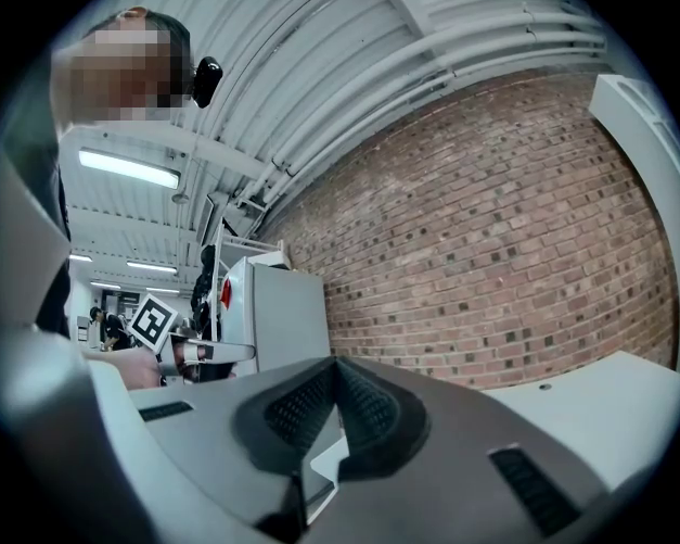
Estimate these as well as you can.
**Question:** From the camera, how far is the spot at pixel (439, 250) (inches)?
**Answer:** It's 28.8 in away.

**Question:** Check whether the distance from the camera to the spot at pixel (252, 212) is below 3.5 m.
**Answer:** Yes.

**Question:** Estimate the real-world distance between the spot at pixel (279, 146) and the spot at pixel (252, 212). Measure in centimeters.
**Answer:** 84.8 cm

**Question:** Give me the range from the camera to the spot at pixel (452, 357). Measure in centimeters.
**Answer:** About 61.5 cm from the camera.

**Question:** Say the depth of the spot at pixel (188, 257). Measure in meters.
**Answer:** Roughly 2.893 m from the viewpoint.

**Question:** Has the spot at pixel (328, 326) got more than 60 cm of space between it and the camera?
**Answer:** Yes.

